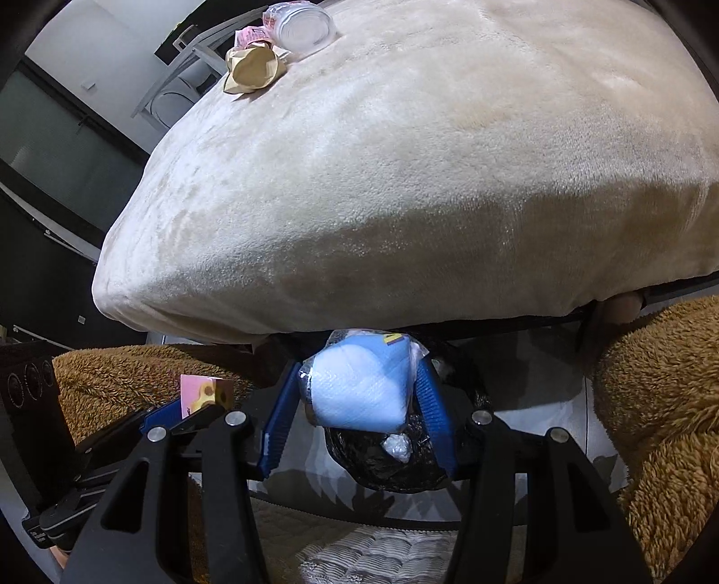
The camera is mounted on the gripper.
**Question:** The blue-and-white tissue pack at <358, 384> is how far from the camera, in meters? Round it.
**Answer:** 0.11

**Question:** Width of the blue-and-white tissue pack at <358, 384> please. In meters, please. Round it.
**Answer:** 0.05

